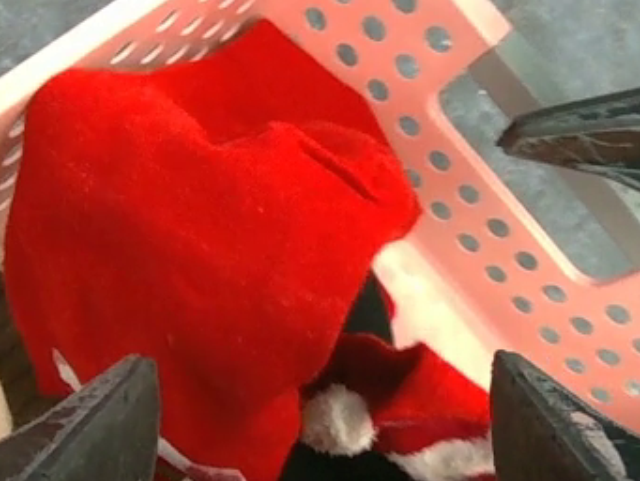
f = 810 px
Input: depth of the spot at pixel x=582, y=10
Report lengths in cm. A rough figure will do. Digits only.
Output: 38
Input: Say the depth of the spot at pixel x=64, y=470. Report lengths in cm. A rough figure will do. Digits only.
Output: 9
Input: Calculate the distance from the spot at pixel x=460, y=357 to the spot at pixel x=199, y=429. Report lengths in cm. A rough figure will do. Digits only.
Output: 14
Input: Is it the case that the spot at pixel x=205, y=320 is closer to the camera than the spot at pixel x=460, y=357? (yes/no)
Output: Yes.
Input: Find the distance between the spot at pixel x=199, y=429 and the camera. Report lengths in cm. A rough figure will do. Digits only.
Output: 16
Input: The spot at pixel x=318, y=290 is how far from the camera? Report lengths in cm. A rough figure will do. Digits only.
Output: 15
